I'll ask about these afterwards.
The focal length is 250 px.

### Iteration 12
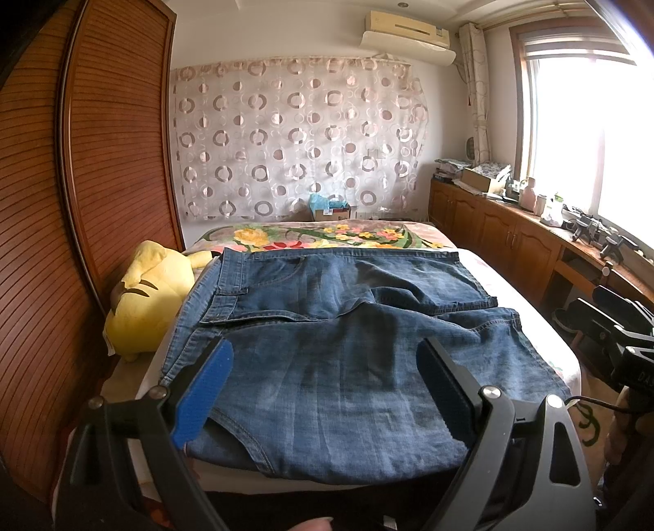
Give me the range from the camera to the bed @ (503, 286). 0.45 m

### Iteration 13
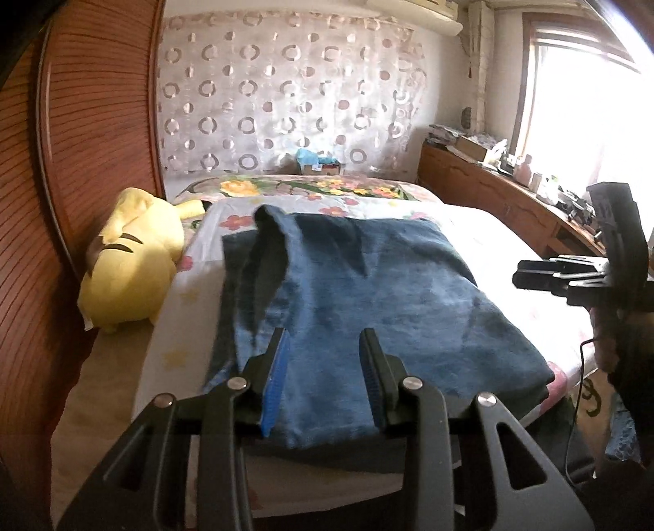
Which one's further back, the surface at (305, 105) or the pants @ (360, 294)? the surface at (305, 105)
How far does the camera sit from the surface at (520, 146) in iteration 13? 1.36 m
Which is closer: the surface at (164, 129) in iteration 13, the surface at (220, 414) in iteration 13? the surface at (220, 414) in iteration 13
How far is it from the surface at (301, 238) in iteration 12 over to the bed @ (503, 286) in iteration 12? 1.07 m
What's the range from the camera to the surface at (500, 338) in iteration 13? 0.18 m
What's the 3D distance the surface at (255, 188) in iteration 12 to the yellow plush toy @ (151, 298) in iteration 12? 1.67 m
